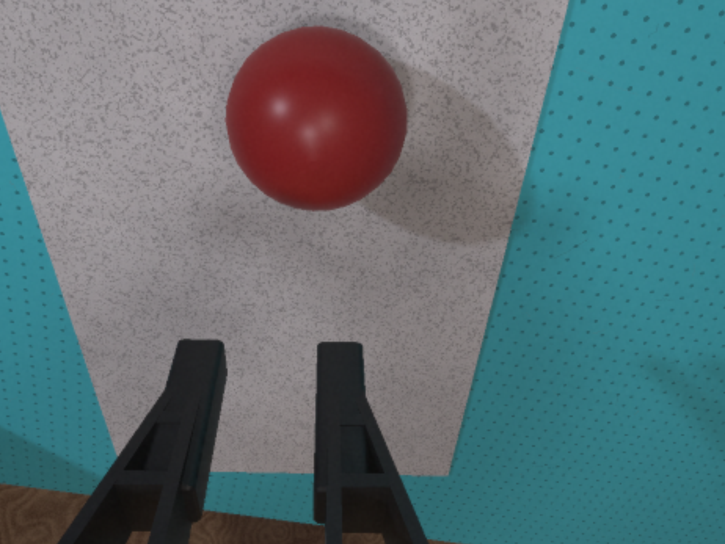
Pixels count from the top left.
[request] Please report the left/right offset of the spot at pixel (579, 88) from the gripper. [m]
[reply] 0.12 m right.
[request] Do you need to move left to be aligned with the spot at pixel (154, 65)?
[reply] Yes.
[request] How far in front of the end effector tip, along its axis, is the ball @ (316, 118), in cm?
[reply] 9 cm.
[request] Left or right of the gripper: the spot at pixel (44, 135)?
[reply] Left.
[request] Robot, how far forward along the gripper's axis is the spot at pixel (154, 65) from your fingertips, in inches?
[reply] 6 in.
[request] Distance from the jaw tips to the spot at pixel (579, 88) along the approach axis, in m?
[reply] 0.15 m.
